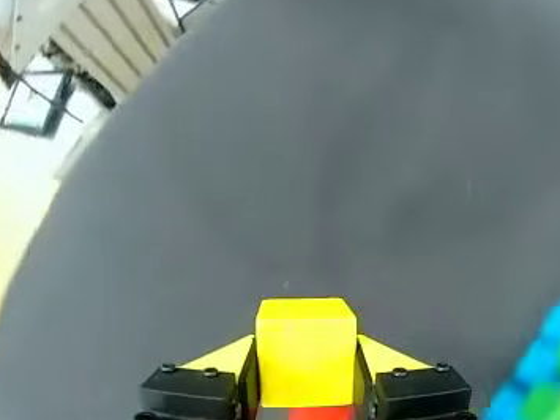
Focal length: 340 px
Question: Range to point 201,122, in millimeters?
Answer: 208mm.

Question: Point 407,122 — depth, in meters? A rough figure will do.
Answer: 0.20m.

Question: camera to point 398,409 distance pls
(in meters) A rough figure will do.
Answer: 0.06m.

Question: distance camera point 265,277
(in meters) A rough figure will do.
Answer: 0.19m.

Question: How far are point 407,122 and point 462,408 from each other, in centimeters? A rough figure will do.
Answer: 17cm.

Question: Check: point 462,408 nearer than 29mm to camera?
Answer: No.

